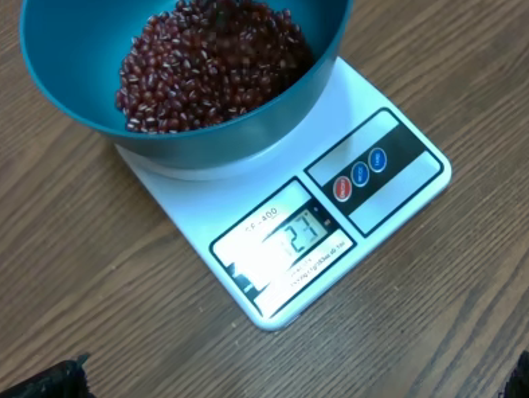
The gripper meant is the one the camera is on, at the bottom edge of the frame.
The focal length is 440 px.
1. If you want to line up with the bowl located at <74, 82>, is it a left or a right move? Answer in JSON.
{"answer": "left"}
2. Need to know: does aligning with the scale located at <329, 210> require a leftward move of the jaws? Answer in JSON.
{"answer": false}
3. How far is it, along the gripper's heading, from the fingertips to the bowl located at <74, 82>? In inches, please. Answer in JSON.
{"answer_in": 6.8}
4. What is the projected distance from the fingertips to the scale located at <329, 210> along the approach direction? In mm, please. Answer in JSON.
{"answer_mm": 167}
